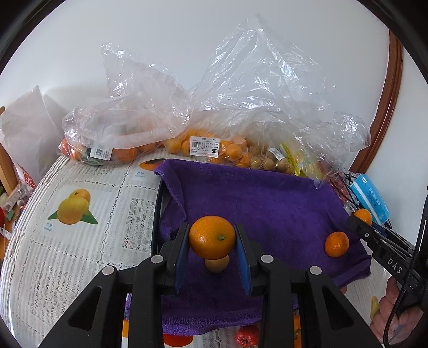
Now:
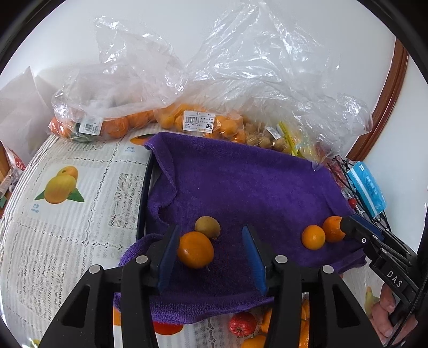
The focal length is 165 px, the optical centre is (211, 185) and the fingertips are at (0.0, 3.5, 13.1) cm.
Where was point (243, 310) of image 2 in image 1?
[248, 324]
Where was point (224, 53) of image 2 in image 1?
[226, 82]
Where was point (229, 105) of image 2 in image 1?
[233, 130]
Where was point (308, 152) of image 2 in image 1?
[309, 171]
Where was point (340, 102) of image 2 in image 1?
[337, 122]
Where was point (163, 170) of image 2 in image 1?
[173, 195]
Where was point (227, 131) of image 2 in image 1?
[232, 156]
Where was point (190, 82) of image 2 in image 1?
[195, 112]
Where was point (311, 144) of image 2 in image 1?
[312, 164]
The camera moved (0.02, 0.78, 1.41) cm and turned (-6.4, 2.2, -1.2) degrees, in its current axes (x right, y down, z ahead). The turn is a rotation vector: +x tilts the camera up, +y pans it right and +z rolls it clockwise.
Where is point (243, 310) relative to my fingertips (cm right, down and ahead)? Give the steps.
In image 1: (248, 324)
Lens distortion: too large to triangulate
Depth ≈ 11.3 cm
Right of the camera ≈ 2.8 cm
Down from the camera ≈ 11.1 cm
Offset = (right, down, depth) − fingertips = (2.8, 11.1, 11.3) − (0.0, 3.5, 13.1) = (2.8, 7.6, -1.8) cm
Between the fingers? no
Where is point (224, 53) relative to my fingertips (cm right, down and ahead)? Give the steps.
In image 1: (226, 82)
Lens distortion: too large to triangulate
Depth ≈ 14.0 cm
Right of the camera ≈ 1.5 cm
Down from the camera ≈ -14.8 cm
Offset = (right, down, depth) − fingertips = (1.5, -14.8, 14.0) − (0.0, 3.5, 13.1) = (1.5, -18.3, 0.9) cm
Between the fingers? no
